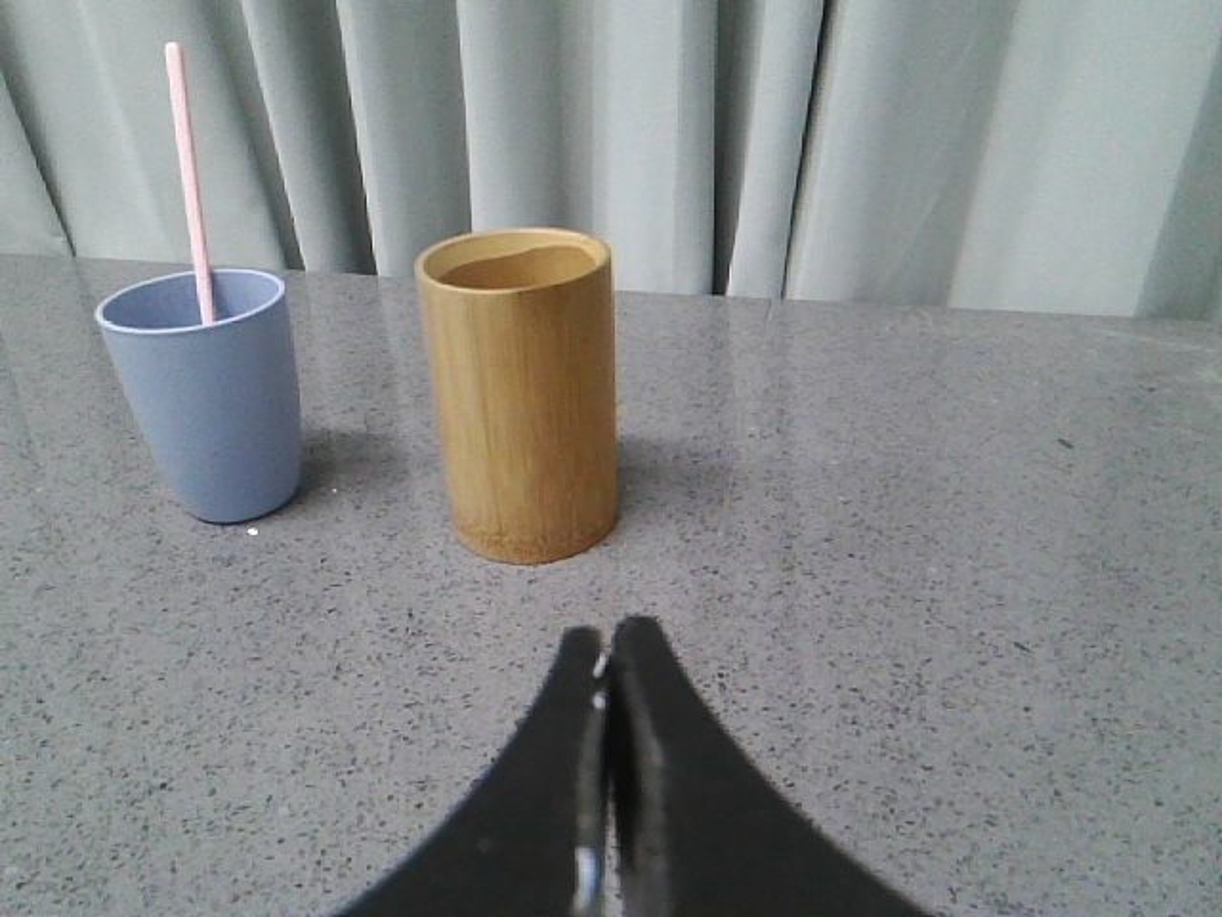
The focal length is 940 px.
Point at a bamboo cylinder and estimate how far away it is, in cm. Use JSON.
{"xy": [520, 394], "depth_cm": 37.1}
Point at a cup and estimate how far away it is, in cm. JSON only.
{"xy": [205, 394], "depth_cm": 40.3}
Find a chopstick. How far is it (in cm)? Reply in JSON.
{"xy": [186, 176], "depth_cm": 44.0}
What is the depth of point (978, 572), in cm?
40.3
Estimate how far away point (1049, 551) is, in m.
0.414
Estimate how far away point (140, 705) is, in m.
0.347
